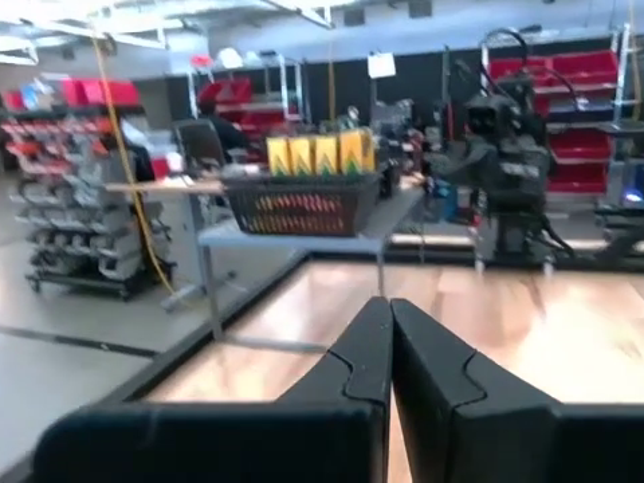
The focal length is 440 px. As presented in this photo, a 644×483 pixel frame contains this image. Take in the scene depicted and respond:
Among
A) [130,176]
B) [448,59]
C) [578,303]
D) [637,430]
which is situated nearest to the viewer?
[637,430]

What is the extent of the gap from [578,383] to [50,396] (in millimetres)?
2134

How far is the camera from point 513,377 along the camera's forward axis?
0.064 meters

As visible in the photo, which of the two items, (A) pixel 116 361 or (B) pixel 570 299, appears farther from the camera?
(A) pixel 116 361

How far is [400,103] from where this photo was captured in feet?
14.442

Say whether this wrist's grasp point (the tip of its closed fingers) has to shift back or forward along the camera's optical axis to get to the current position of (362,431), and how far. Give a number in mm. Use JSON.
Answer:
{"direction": "back", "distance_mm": 74}

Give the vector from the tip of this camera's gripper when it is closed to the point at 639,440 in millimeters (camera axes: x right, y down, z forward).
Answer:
(8, -4, -75)

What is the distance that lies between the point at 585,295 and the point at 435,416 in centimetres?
62.7

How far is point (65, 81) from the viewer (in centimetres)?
266.5

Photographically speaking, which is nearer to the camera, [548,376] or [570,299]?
[548,376]

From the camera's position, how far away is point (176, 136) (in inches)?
114.26

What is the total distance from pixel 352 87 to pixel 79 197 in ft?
9.545

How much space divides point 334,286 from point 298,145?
23.9 centimetres

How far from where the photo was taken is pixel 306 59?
183.47 inches

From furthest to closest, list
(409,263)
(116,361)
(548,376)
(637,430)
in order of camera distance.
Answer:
1. (116,361)
2. (409,263)
3. (548,376)
4. (637,430)

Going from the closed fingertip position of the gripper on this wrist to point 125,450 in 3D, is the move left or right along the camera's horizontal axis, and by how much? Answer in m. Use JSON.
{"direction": "left", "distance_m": 0.034}

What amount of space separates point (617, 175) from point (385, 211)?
374.6cm

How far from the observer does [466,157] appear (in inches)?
22.27

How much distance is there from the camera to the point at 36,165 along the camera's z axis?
9.686 ft

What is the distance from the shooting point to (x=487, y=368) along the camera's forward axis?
0.067 metres

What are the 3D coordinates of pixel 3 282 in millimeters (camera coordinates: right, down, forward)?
(-2371, 306, 3378)

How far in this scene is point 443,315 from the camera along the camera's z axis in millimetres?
560

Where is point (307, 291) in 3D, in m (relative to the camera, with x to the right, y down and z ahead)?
(-0.021, 0.078, 0.680)

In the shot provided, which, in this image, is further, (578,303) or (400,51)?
(400,51)

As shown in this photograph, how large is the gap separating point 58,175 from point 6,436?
170.4 centimetres

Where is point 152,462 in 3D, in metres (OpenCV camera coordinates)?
(-0.014, 0.018, 0.037)

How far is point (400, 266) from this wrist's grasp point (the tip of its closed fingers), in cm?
66.0
